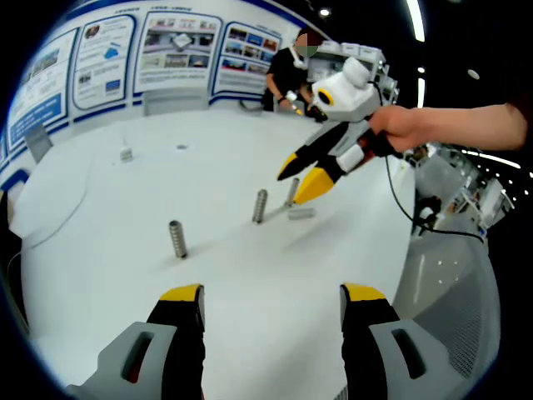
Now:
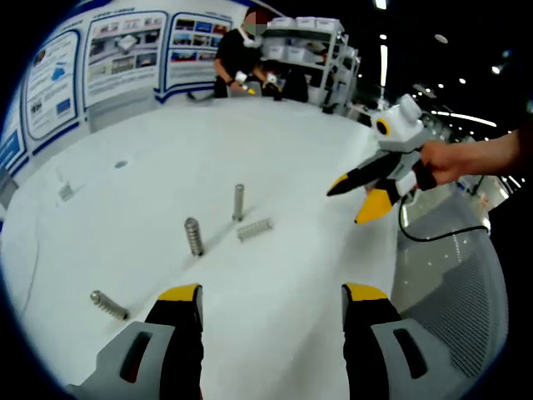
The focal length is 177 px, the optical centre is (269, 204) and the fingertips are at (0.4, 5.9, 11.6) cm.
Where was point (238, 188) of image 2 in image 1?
[295, 181]
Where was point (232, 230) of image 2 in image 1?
[284, 211]
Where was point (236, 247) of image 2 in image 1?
[285, 224]
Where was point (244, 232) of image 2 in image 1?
[293, 214]
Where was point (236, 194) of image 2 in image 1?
[292, 185]
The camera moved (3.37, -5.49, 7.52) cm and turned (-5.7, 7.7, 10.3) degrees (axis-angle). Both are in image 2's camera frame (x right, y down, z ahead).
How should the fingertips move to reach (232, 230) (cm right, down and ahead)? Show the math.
In image 1: (284, 211)
Lens distortion: small
Without the rotation = (284, 211) rotated by (5.7, -7.7, -10.3) degrees = (260, 193)
Shift in y = 193 - 230 = -37 px
Pixels from centre = 193 - 204 = -11 px
Depth = (focal length · move down - pixels from centre · move ahead) / shift = (177 · (-5.49) - (-11) · 7.52) / (-37) = (-971.73 - (-82.72)) / (-37) = -889.01 / (-37) = 24.0 cm
Right of the camera = (x - centre x) · depth / focal length = (232 - 269) · 24.0 / 177 = -5.0 cm
Down from the camera = (y - centre y) · depth / focal length = (230 - 204) · 24.0 / 177 = 3.5 cm
From the fingertips = (right, down, depth) - fingertips = (-5.0, 3.5, 24.0) - (0.4, 5.9, 11.6) = (-5.4, -2.4, 12.4) cm
Between the fingers? no
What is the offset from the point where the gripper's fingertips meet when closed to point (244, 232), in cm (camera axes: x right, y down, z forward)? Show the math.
In image 1: (293, 214)
Lens distortion: small
Without the rotation = (293, 214) rotated by (5.7, -7.7, -10.3) degrees = (269, 194)
Shift in y = 194 - 232 = -38 px
Pixels from centre = 194 - 204 = -10 px
Depth = (focal length · move down - pixels from centre · move ahead) / shift = (177 · (-5.49) - (-10) · 7.52) / (-38) = (-971.73 - (-75.2)) / (-38) = -896.53 / (-38) = 23.6 cm
Right of the camera = (x - centre x) · depth / focal length = (244 - 269) · 23.6 / 177 = -3.3 cm
Down from the camera = (y - centre y) · depth / focal length = (232 - 204) · 23.6 / 177 = 3.7 cm
From the fingertips = (right, down, depth) - fingertips = (-3.3, 3.7, 23.6) - (0.4, 5.9, 11.6) = (-3.7, -2.2, 12.0) cm
Between the fingers? no
